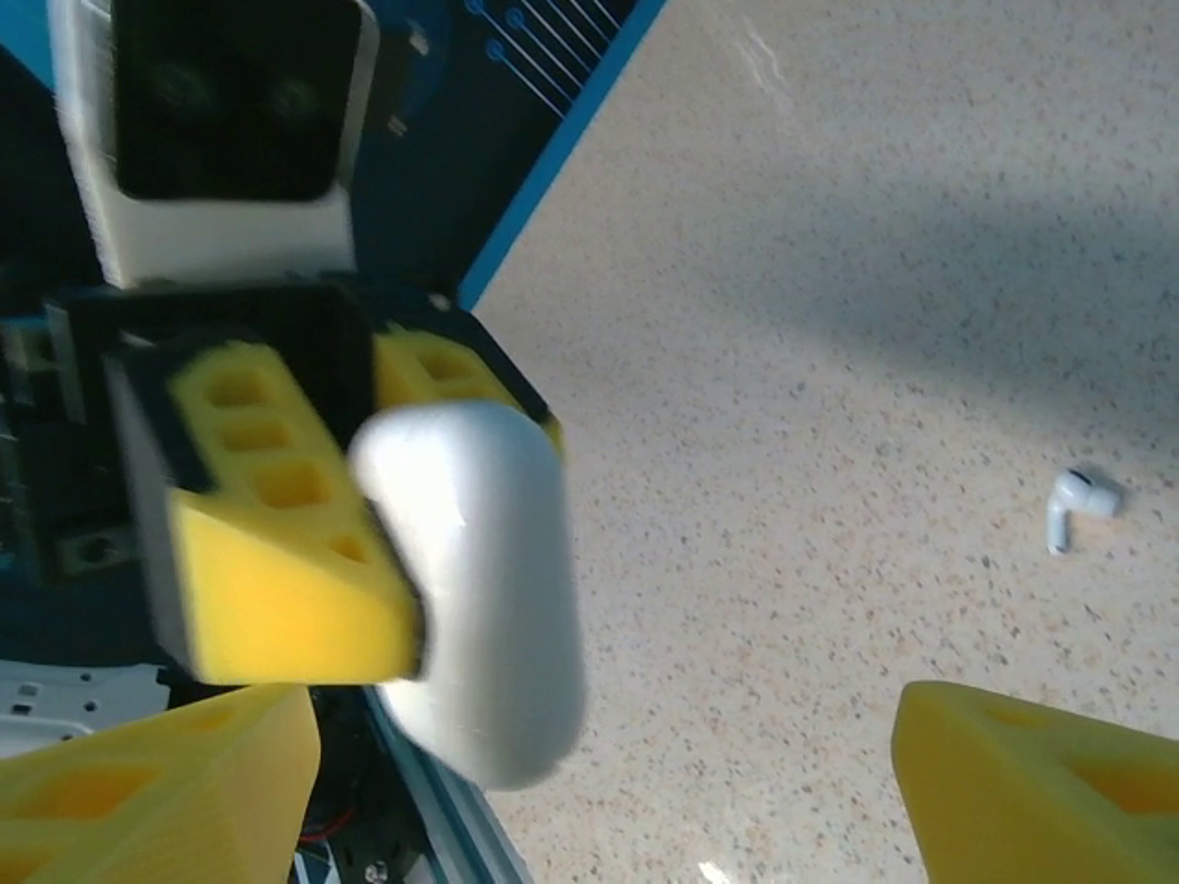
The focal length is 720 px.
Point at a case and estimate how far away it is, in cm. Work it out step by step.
Location: (483, 590)
Endpoints: (449, 401), (497, 789)
Size in pixels = sqrt((497 - 449)^2 + (789 - 401)^2) = 391 px
Actual size: about 5.7 cm
Depth = focal length * actual size / size in pixels = 720 * 5.7 / 391 = 10.5 cm
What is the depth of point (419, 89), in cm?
67.6
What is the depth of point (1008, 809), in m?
0.07
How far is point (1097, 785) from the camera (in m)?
0.07
